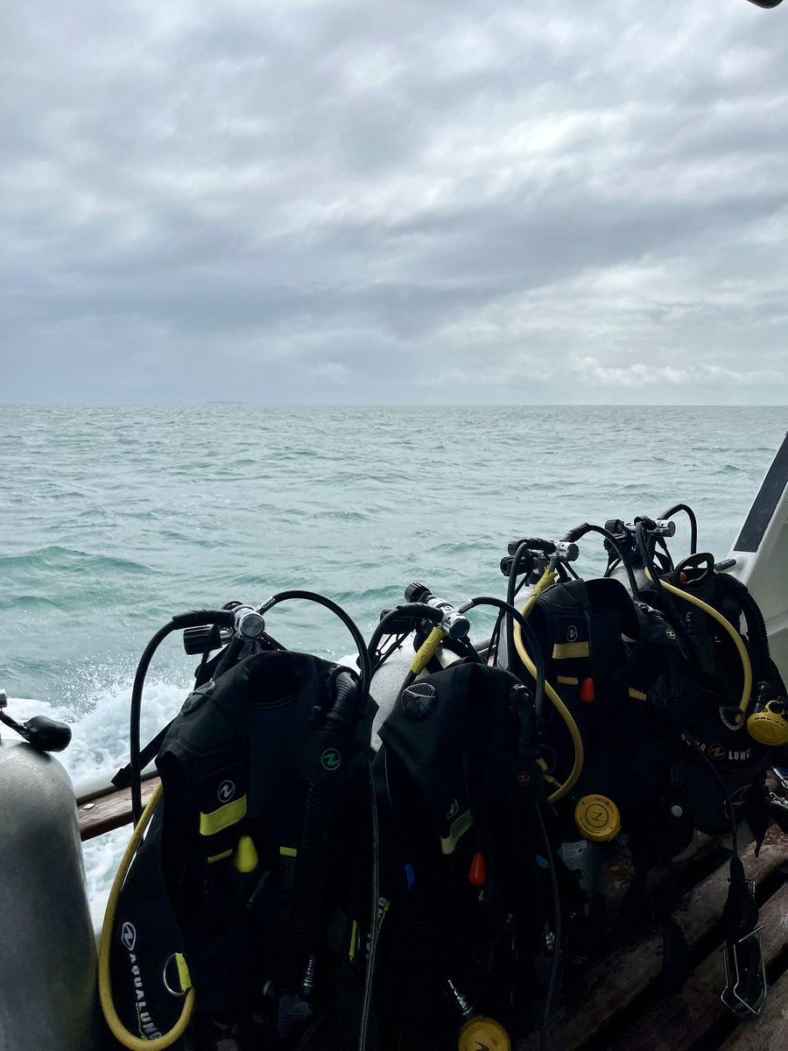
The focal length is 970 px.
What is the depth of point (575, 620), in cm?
204.7
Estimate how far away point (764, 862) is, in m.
2.265
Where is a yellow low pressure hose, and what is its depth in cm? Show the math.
Position in the image: (550, 689)
Endpoints: (539, 578), (571, 788)
Span in the image = √((571 - 539)² + (788 - 578)²) = 212 px
Actual span ≈ 43.1 cm
Distance from the camera = focal length × actual span / span in the image = 970 × 43.1 / 212 = 197.2 cm
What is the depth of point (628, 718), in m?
2.067
